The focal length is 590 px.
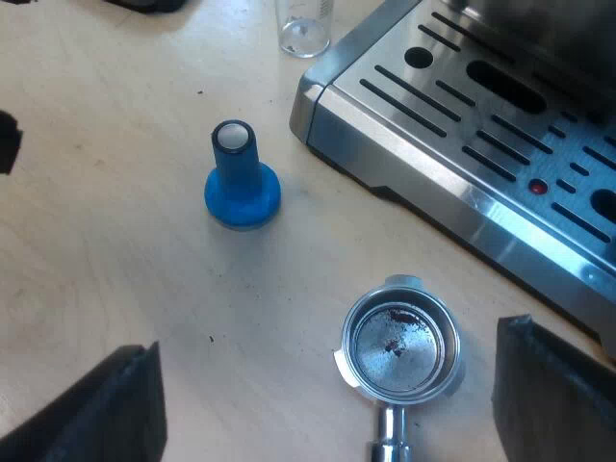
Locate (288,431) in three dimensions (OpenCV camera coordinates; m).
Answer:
(-0.016, 0.107, 0.332)

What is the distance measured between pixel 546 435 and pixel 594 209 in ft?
0.912

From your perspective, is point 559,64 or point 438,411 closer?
point 438,411

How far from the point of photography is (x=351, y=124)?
1.202 ft

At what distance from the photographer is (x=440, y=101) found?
371 millimetres

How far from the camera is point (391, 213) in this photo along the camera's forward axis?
1.307 feet

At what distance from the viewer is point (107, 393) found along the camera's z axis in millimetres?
84

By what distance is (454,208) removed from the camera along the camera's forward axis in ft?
1.150

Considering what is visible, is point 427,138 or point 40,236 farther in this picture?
point 40,236

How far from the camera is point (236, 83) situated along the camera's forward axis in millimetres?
447

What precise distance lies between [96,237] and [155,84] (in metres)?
0.132

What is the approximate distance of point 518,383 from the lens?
101 millimetres

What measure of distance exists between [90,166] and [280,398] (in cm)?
20.9

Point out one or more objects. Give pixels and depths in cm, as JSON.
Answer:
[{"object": "machine", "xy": [481, 125], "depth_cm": 36.3}, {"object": "table", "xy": [115, 270], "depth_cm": 37.5}]

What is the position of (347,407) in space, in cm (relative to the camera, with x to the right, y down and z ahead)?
(1.8, 9.5, 33.9)

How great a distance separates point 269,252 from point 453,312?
123 mm

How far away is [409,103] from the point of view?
0.369 m

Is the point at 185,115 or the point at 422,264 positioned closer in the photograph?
the point at 422,264
